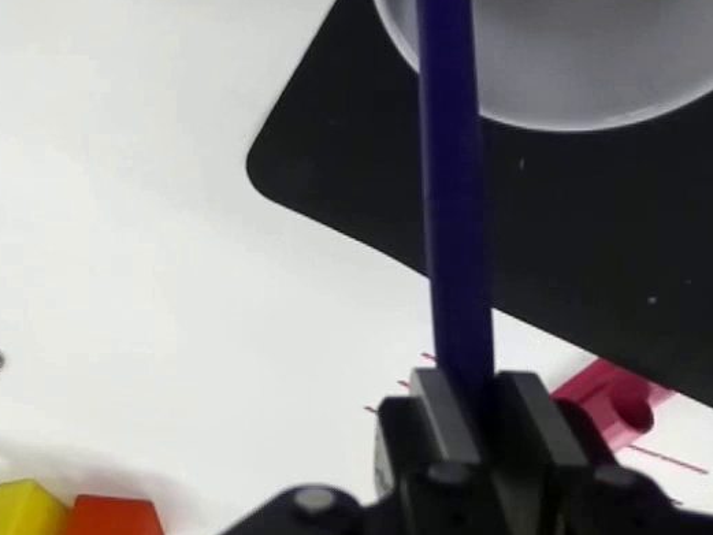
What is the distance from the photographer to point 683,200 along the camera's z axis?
355mm

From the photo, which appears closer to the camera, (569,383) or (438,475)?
(438,475)

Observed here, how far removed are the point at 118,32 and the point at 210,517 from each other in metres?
0.34

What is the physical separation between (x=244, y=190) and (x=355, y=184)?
0.149ft

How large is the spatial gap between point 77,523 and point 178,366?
0.531 feet

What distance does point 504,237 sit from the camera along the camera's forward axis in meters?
0.38

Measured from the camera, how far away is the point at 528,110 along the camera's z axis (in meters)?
0.22

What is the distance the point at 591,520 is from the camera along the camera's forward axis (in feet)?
0.38

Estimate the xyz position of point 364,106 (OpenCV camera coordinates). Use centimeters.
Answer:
(0.2, -5.7, 33.9)

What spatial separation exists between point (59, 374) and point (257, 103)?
0.21 m

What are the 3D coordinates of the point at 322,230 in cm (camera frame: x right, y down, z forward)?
(-1.5, -1.5, 38.7)

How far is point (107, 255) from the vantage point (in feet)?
1.34

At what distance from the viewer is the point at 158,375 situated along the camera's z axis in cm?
46.8

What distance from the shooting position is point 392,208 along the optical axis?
372 mm

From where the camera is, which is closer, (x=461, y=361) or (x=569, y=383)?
(x=461, y=361)

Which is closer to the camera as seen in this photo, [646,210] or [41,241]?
[646,210]

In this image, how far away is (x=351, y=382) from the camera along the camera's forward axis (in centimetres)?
45.8

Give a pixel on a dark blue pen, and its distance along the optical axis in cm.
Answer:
(452, 127), 17.8 cm
